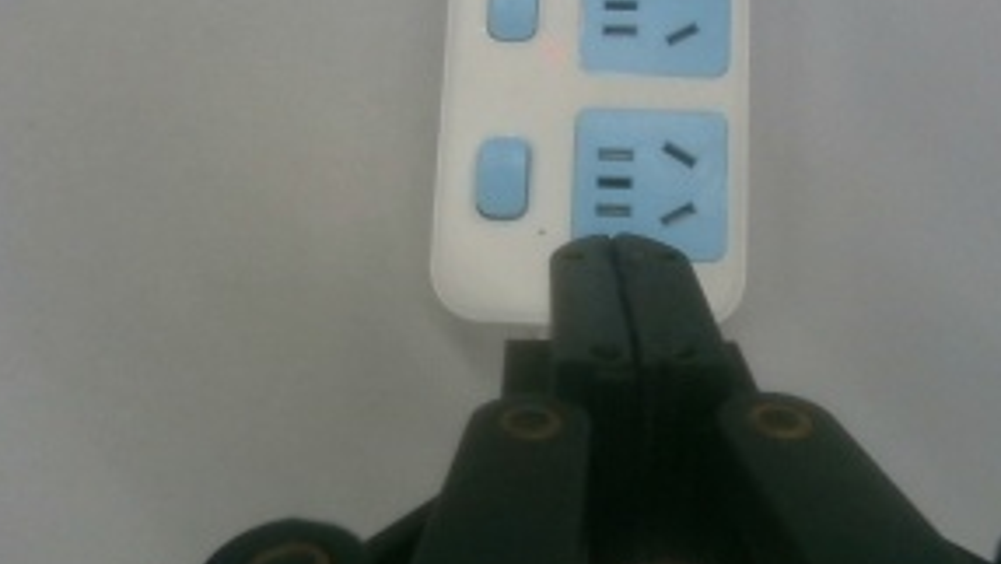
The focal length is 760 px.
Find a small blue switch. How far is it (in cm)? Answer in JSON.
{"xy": [502, 166], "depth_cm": 17.3}
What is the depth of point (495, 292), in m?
0.170
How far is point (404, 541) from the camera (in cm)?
6.6
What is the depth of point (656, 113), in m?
0.173
